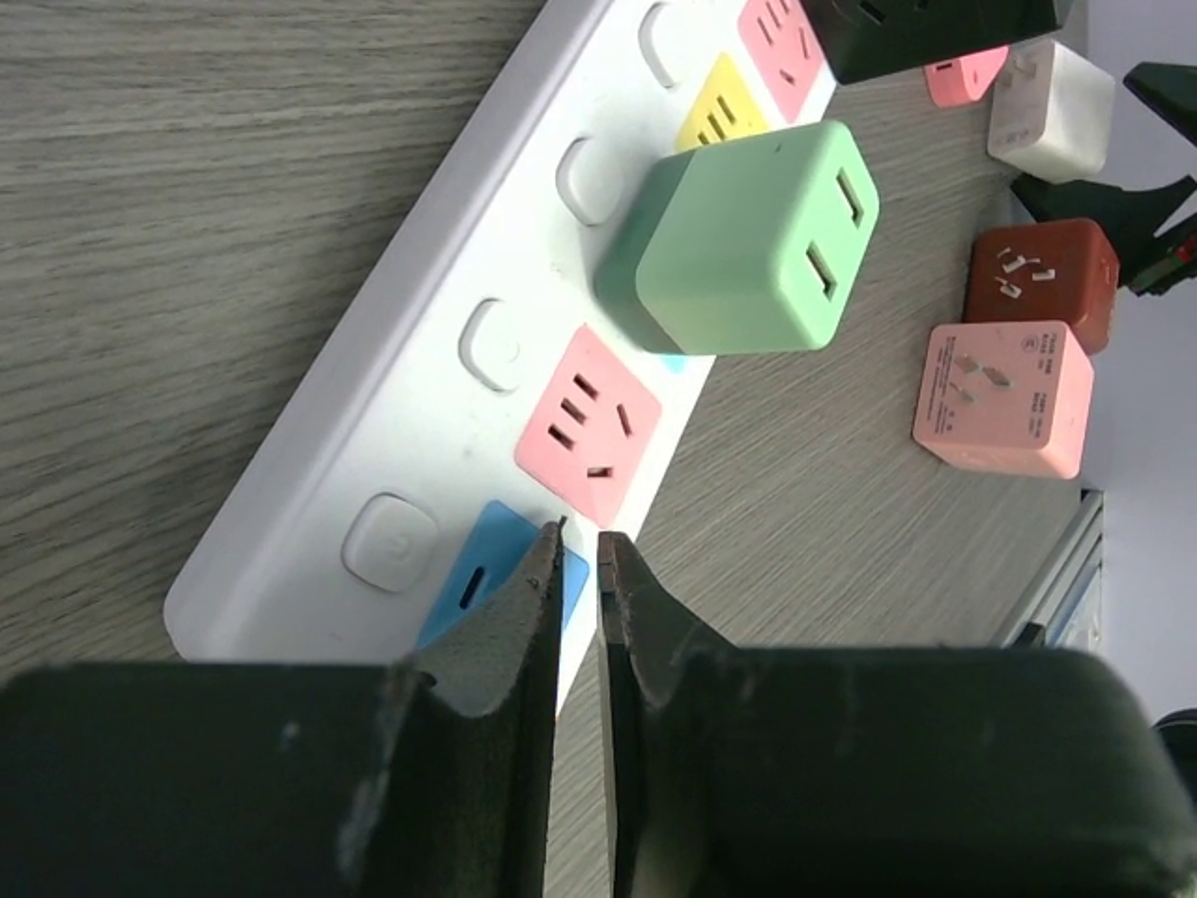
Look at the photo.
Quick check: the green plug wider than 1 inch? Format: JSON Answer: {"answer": true}
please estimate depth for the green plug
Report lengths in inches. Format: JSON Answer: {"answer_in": 5.1}
